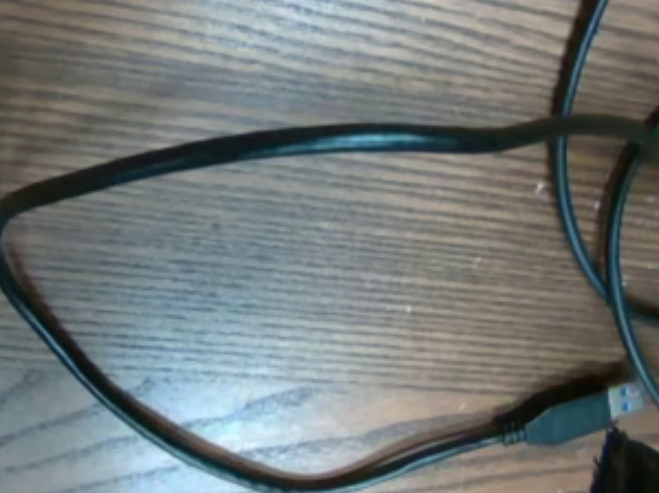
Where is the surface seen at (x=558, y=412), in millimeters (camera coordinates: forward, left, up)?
(237, -72, -53)

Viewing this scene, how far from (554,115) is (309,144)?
0.069 metres

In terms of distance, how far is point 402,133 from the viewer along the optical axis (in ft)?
0.638

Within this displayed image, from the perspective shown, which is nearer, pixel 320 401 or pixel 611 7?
pixel 611 7

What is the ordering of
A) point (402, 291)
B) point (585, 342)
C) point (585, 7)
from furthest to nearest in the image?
point (585, 342), point (402, 291), point (585, 7)

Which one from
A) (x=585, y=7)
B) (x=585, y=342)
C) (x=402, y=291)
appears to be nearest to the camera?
(x=585, y=7)

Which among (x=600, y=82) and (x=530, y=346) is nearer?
(x=600, y=82)

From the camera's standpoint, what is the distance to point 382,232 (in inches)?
8.06

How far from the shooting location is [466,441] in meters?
0.238

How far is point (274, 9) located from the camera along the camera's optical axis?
0.175 meters

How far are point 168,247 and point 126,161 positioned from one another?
2.7cm

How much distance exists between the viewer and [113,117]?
175mm

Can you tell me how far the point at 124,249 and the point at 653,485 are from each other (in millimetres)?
140

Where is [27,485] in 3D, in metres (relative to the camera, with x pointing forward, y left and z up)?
(0.209, 0.091, -0.072)

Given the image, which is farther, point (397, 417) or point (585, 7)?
point (397, 417)

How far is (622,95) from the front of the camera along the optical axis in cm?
20.6

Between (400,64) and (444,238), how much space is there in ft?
0.172

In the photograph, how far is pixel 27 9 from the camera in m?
0.161

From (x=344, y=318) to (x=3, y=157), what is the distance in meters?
0.104

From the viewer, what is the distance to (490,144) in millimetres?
202

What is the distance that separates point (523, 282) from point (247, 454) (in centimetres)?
9.9

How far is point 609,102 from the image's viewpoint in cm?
20.6

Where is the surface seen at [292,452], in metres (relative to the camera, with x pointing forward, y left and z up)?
(0.227, 0.012, -0.064)
